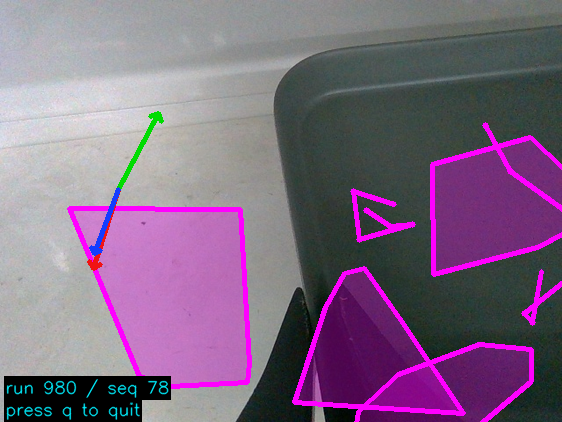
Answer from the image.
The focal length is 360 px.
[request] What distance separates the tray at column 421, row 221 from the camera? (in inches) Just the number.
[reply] 4.6
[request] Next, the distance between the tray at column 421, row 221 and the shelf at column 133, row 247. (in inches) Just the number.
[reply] 6.7
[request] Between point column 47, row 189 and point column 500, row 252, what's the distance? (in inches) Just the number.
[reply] 10.6
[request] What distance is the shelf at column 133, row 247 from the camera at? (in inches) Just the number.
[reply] 8.4
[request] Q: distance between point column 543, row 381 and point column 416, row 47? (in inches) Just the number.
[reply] 5.1
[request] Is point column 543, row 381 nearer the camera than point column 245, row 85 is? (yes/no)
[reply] yes
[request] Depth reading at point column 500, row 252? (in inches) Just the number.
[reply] 4.3
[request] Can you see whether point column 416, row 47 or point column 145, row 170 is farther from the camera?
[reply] point column 145, row 170
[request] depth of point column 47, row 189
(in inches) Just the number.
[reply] 9.6
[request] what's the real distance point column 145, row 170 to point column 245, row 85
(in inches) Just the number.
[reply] 3.9
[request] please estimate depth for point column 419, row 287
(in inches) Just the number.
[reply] 4.1
